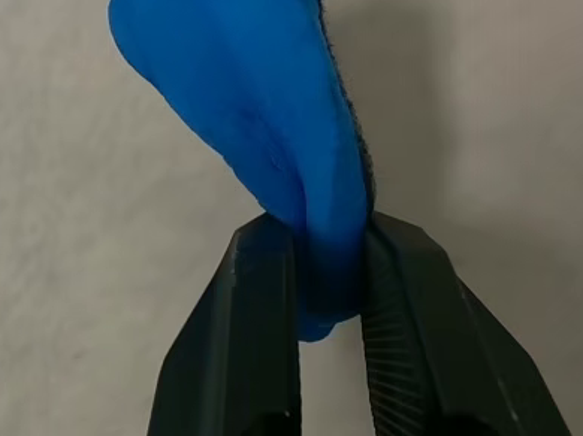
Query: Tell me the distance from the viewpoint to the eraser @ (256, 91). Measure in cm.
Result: 9cm.
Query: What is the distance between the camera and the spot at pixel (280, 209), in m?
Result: 0.09m.
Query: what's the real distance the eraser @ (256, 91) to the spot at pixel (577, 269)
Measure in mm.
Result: 66mm.
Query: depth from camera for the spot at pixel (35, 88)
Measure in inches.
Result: 6in.
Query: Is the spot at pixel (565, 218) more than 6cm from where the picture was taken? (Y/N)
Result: Y.
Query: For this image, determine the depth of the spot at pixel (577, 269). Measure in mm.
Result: 110mm.
